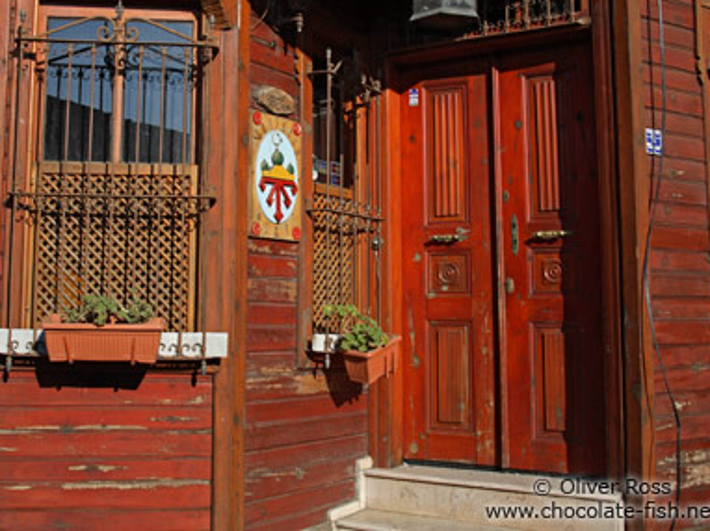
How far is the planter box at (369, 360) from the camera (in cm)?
510.9
